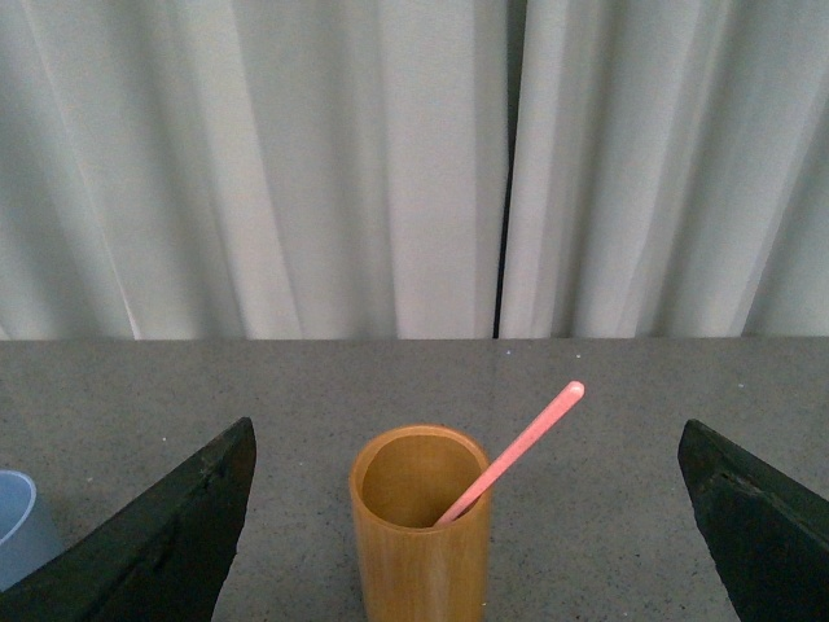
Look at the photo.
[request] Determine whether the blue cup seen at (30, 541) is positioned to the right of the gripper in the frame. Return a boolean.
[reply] false
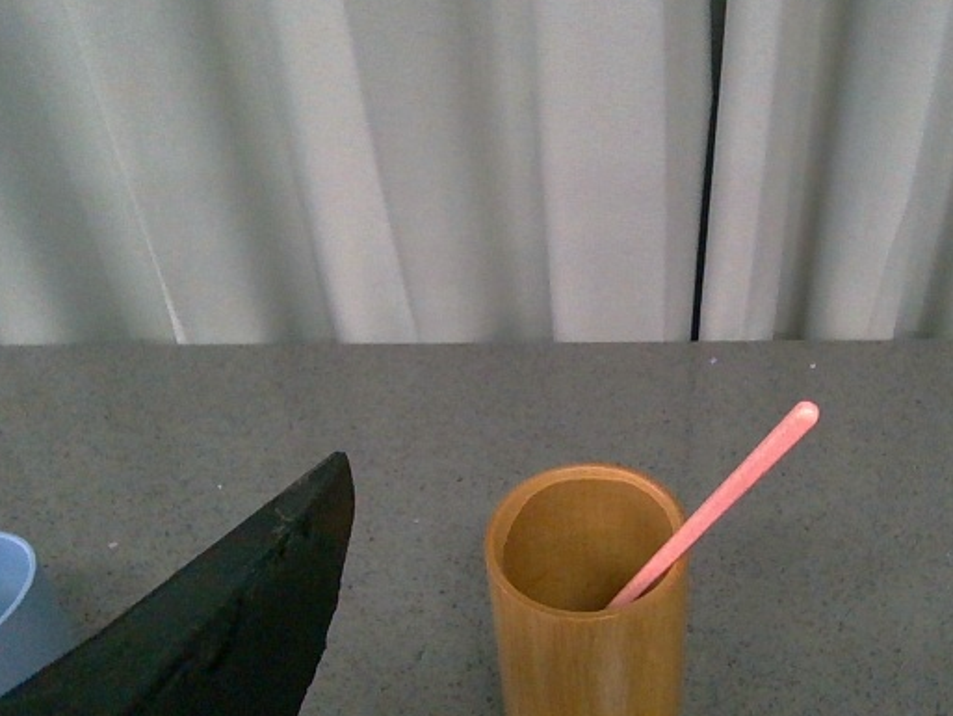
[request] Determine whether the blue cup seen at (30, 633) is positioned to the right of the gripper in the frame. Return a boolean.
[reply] false
